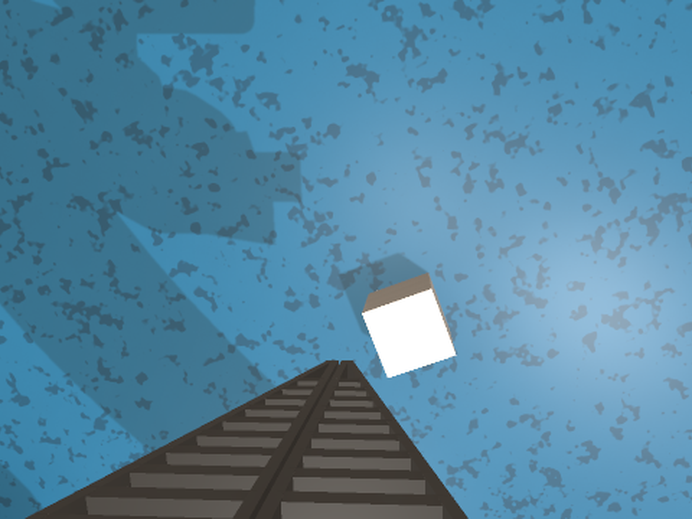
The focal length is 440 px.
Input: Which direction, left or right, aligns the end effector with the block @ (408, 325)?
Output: right
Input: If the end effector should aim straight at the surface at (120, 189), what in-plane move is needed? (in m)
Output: 0.114 metres to the left; 0.045 metres up
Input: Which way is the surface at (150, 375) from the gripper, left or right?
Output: left
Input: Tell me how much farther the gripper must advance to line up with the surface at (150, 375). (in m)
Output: roughly 0.098 metres
